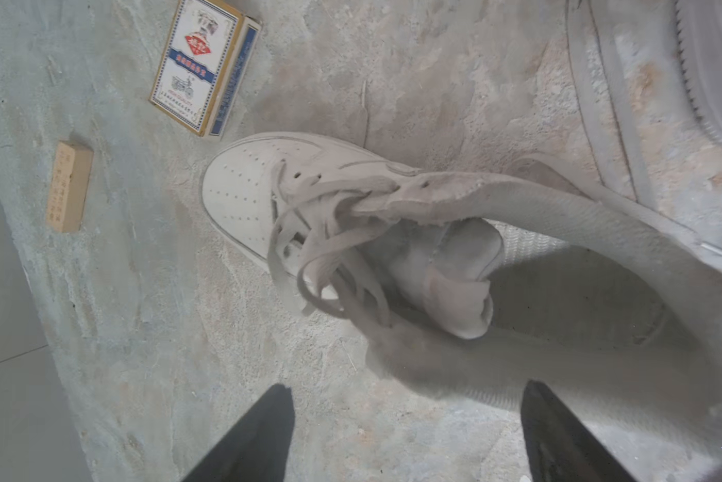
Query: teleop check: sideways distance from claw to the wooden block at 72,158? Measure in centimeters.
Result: Roughly 28.5 centimeters to the left.
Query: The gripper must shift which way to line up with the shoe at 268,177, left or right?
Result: Left, no doubt.
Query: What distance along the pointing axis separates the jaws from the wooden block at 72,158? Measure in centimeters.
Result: Roughly 21.4 centimeters ahead of the tips.
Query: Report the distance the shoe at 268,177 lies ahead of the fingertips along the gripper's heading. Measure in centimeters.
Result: 11.5 centimeters in the pointing direction.
